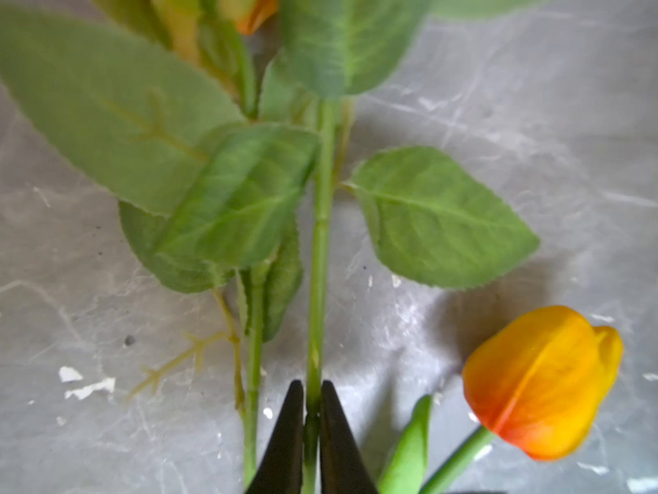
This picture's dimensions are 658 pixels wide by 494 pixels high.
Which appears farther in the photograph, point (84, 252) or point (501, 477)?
point (501, 477)

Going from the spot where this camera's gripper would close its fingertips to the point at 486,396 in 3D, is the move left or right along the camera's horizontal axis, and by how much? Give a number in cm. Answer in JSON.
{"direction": "right", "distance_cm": 5.8}

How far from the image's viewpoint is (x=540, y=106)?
10.1 cm

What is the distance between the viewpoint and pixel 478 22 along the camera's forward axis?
0.10 metres

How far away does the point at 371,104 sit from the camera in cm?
9.8

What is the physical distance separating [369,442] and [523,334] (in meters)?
0.07

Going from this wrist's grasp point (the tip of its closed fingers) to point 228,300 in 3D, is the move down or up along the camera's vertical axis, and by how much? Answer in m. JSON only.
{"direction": "up", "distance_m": 0.028}

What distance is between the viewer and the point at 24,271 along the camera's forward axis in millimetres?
101

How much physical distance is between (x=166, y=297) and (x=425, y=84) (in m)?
0.12

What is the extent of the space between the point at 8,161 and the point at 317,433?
5.71 inches

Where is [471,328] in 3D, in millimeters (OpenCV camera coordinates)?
(55, 30, 114)

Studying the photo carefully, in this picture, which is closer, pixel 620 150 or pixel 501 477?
pixel 620 150

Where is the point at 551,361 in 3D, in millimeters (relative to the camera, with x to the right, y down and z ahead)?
(65, 32, 88)

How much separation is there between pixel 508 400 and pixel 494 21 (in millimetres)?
115

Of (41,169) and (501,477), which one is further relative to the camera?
(501,477)

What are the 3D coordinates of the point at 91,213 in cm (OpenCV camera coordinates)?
(-9.2, -1.2, 9.9)

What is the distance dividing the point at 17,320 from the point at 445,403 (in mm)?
180

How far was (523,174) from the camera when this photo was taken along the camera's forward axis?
0.10 meters

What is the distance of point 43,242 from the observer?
0.10m

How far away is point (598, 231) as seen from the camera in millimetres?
110

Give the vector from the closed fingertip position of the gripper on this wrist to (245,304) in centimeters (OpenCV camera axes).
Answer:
(-2.5, -2.7, 1.0)

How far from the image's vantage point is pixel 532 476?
127mm

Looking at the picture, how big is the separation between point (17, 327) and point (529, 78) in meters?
0.22

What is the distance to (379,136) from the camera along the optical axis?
0.10 metres

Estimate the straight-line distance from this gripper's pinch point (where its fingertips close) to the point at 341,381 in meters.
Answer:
0.02
